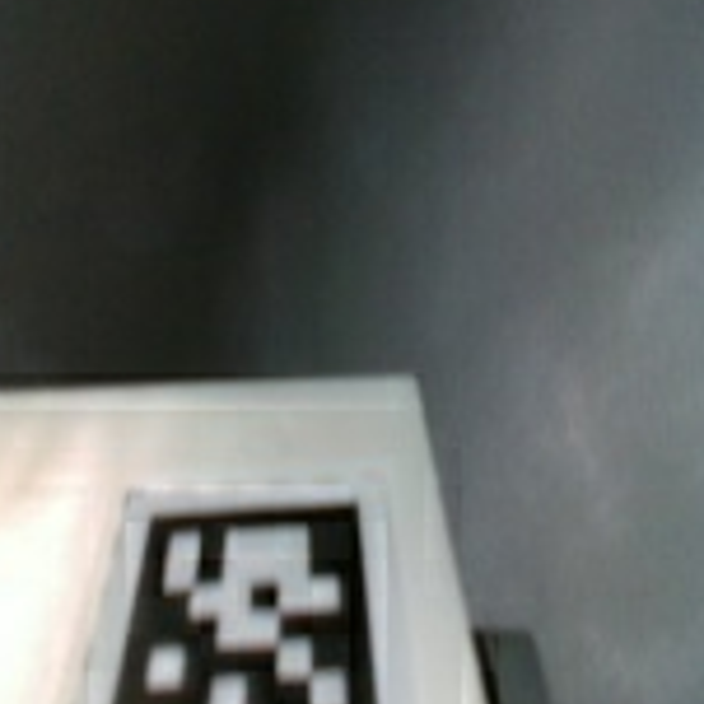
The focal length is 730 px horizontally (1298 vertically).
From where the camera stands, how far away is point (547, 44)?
0.121 meters

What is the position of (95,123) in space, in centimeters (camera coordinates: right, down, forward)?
(-4.1, -2.1, 11.5)

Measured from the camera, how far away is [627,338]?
0.437 feet

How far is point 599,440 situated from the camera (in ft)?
0.449

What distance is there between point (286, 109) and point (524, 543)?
0.064 metres

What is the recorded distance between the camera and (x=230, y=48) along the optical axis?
115 millimetres

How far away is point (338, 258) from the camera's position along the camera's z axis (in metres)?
0.124

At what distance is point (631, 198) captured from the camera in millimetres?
128

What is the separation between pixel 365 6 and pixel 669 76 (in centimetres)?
5.1

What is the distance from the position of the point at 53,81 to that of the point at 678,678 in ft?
0.429

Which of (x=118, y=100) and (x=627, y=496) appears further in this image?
(x=627, y=496)

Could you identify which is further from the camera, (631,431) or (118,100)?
(631,431)

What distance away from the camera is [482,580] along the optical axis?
0.140 meters

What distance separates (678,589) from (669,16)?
0.062 m

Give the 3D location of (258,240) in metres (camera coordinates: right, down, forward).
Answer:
(-0.016, -0.011, 0.122)

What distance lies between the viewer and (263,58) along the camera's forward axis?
116 mm

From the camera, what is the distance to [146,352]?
0.124m

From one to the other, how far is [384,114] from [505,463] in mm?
43

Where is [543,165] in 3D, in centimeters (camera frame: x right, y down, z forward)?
(3.2, -1.8, 12.5)

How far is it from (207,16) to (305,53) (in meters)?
0.016
